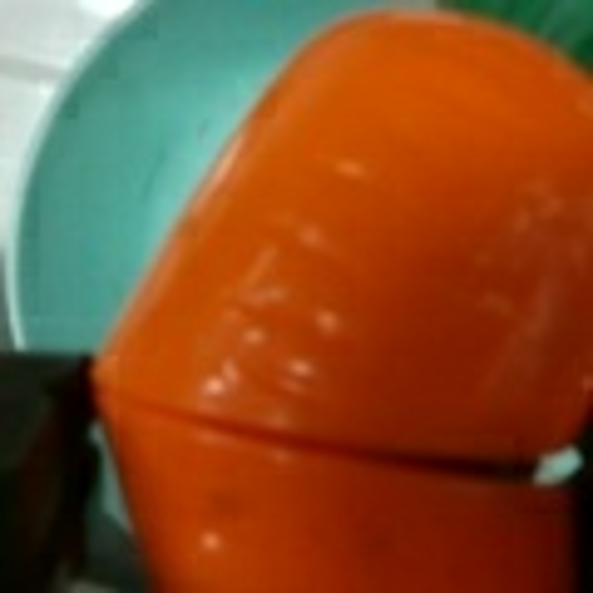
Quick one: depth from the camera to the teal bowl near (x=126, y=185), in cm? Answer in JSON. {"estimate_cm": 15.9}
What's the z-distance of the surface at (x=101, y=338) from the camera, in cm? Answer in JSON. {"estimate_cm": 15.7}
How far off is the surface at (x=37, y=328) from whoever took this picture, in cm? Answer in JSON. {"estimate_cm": 13.8}
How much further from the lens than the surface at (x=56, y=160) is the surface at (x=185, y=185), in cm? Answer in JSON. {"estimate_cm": 3.2}
